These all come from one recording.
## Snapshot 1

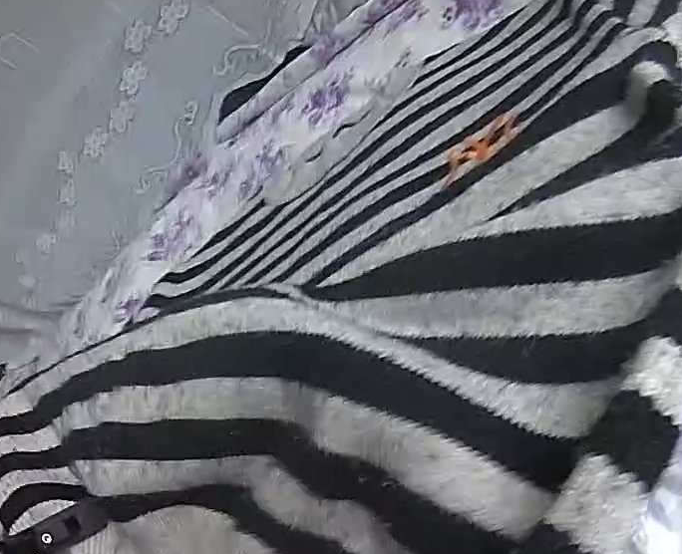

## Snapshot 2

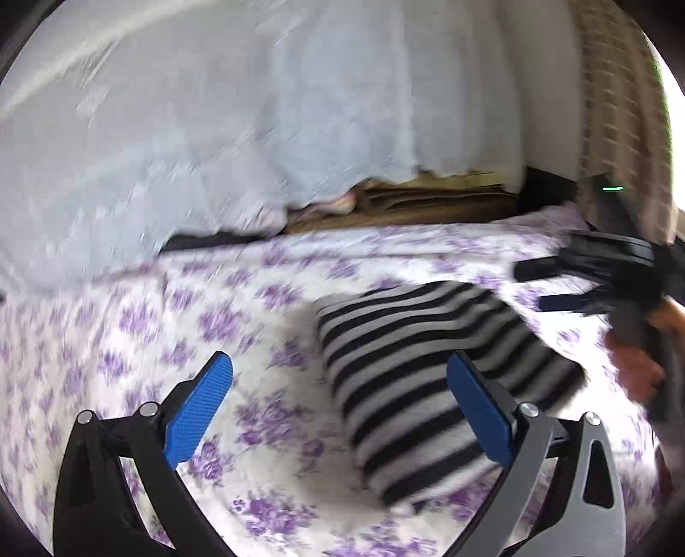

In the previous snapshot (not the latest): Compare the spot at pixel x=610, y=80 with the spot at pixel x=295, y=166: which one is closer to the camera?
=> the spot at pixel x=610, y=80
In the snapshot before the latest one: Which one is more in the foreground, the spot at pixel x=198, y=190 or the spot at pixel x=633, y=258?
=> the spot at pixel x=633, y=258
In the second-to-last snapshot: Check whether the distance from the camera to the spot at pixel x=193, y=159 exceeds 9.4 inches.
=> yes
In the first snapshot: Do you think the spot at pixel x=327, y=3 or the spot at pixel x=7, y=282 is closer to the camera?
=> the spot at pixel x=327, y=3
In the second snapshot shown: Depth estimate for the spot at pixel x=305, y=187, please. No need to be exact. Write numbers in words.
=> twenty-one inches
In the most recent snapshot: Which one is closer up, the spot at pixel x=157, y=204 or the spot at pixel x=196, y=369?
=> the spot at pixel x=196, y=369
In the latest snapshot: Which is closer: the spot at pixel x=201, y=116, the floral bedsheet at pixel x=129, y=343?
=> the floral bedsheet at pixel x=129, y=343
